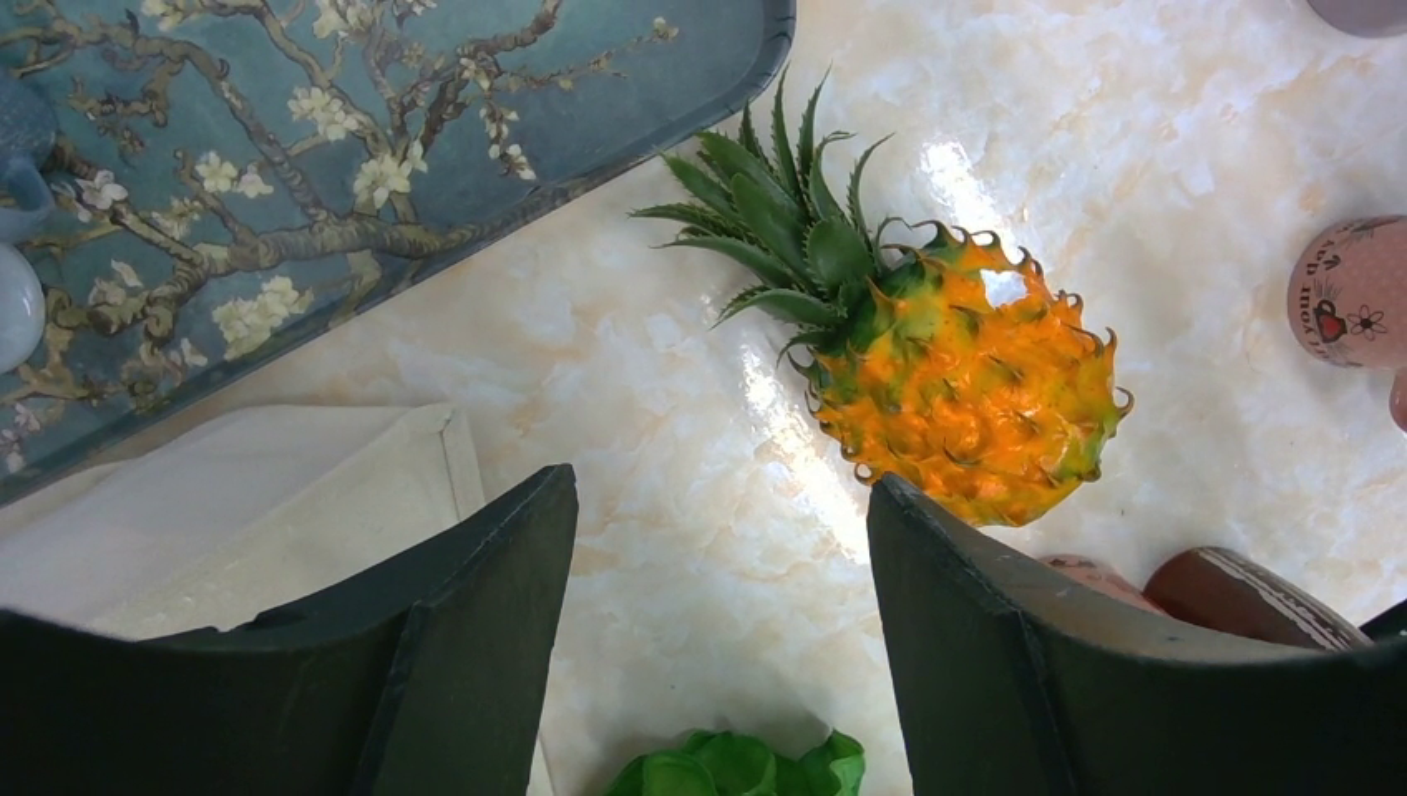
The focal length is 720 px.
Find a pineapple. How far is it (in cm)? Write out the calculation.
Pixel: (946, 357)
Edge pixels: (728, 134), (1070, 493)
Apparent size = sqrt((1070 - 728)**2 + (493 - 134)**2) = 496 px
Actual size ~ 16.7 cm
Distance = focal length * actual size / apparent size = 720 * 16.7 / 496 = 24.2 cm
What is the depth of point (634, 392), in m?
0.322
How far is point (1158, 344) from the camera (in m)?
0.333
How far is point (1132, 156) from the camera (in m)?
0.319
